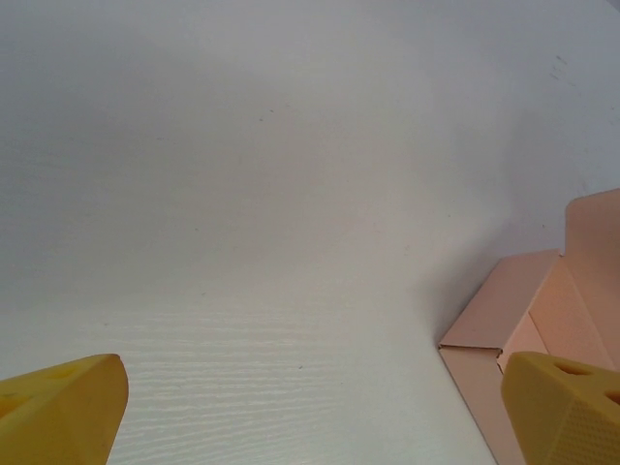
<question>Measure how far the surface at (39, 225) and the surface at (174, 394) are from each other.
1: 18 centimeters
2: 2 centimeters
3: 8 centimeters
4: 4 centimeters</question>
<answer>3</answer>
<question>Quick one: how much further out is the surface at (201, 115) than the surface at (39, 225)?
1: 4 centimeters
2: 2 centimeters</question>
<answer>1</answer>
<question>what is distance of the surface at (243, 203) to the camera
1: 35 centimeters
2: 5 centimeters
3: 18 centimeters
4: 9 centimeters</question>
<answer>3</answer>
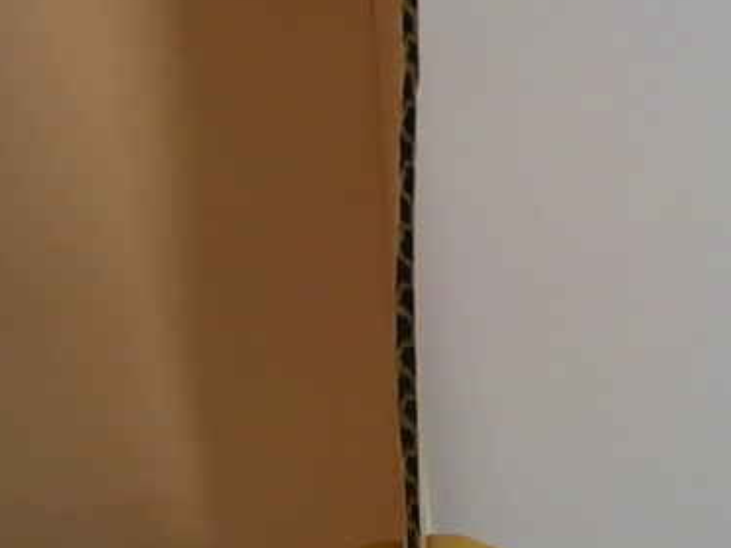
<question>Measure how far the surface at (613, 389) and the surface at (503, 237) are from each other.
1: 3 centimeters
2: 6 centimeters
3: 11 centimeters</question>
<answer>3</answer>
<question>what is distance of the surface at (696, 162) to the camera
1: 37 centimeters
2: 8 centimeters
3: 18 centimeters</question>
<answer>1</answer>
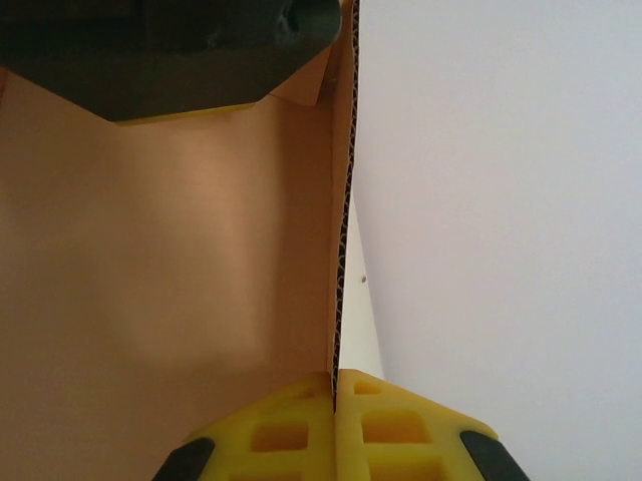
<question>Measure how far the surface at (413, 449) and the surface at (460, 266) are from each other.
1: 72 centimeters
2: 40 centimeters</question>
<answer>2</answer>
<question>what is distance of the surface at (460, 266) to the camera
1: 43 centimeters
2: 84 centimeters</question>
<answer>1</answer>
